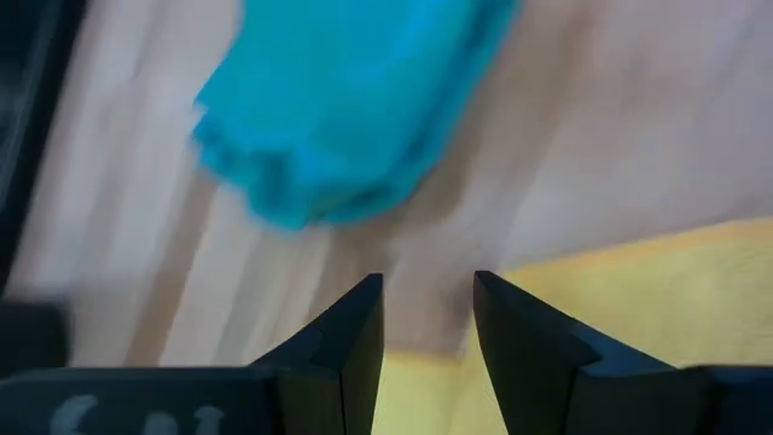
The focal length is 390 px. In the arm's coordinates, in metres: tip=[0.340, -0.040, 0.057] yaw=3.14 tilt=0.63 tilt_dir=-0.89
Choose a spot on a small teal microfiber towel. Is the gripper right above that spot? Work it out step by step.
Small teal microfiber towel: pixel (336, 92)
Spot straight below the gripper: (479, 283)
Error right in the picture ≈ -0.059 m
Error up in the picture ≈ 0.089 m
Picture right, in the arm's axes = (cos(yaw), sin(yaw)) = (cos(3.14), sin(3.14)) = (-1.000, 0.002)
Picture up, in the arm's axes = (-sin(yaw), cos(yaw)) = (-0.002, -1.000)
Move = error right × picture right + error up × picture up = -0.059 × (-1.000, 0.002) + 0.089 × (-0.002, -1.000) = (0.059, -0.089) m
Target = tip + move = (0.340, -0.040) + (0.059, -0.089) = (0.399, -0.129) m
Length of the move = √(0.059² + (-0.089)²) = 0.107 m
Lined up (within 0.02 m)? 0.107 ≥ 0.02, so no
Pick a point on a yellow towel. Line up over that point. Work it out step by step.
Yellow towel: pixel (672, 291)
Spot straight below the gripper: (479, 283)
Error right in the picture ≈ 0.069 m
Error up in the picture ≈ -0.003 m
Picture right, in the arm's axes = (cos(yaw), sin(yaw)) = (cos(3.14), sin(3.14)) = (-1.000, 0.002)
Picture up, in the arm's axes = (-sin(yaw), cos(yaw)) = (-0.002, -1.000)
Move = error right × picture right + error up × picture up = 0.069 × (-1.000, 0.002) + (-0.003) × (-0.002, -1.000) = (-0.069, 0.003) m
Target = tip + move = (0.340, -0.040) + (-0.069, 0.003) = (0.271, -0.037) m
Length of the move = √((-0.069)² + 0.003²) = 0.069 m
Lined up already (within 0.02 m)? 0.069 ≥ 0.02, so no
